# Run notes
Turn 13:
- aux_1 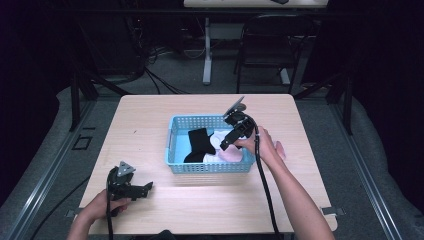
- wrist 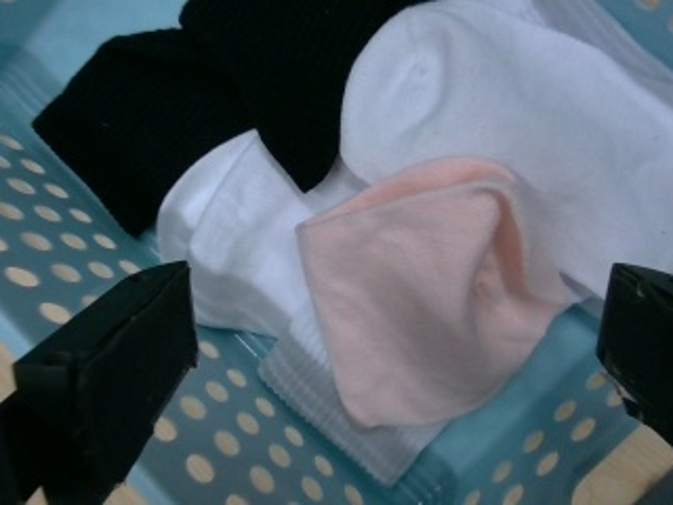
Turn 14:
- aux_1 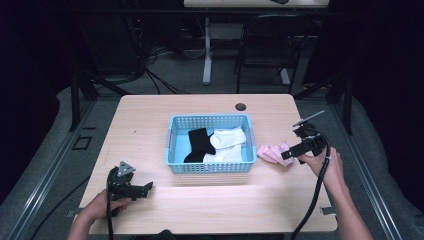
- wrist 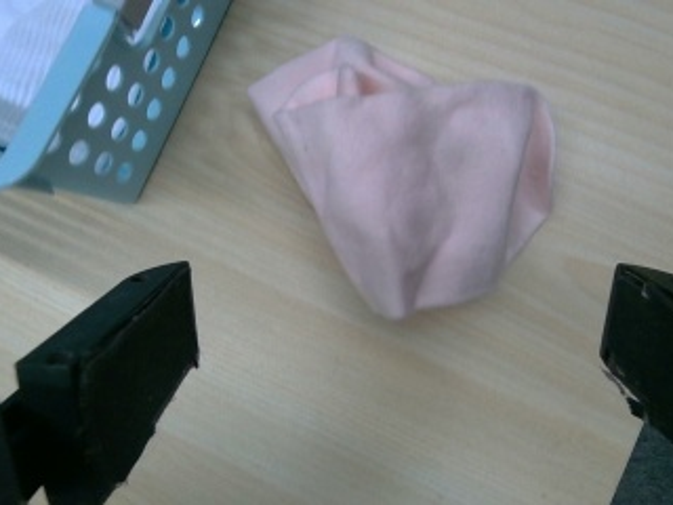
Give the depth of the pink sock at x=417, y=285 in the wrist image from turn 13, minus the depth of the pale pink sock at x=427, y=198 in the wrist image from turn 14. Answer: -4.7 centimetres
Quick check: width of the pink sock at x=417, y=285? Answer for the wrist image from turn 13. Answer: 7.4 centimetres
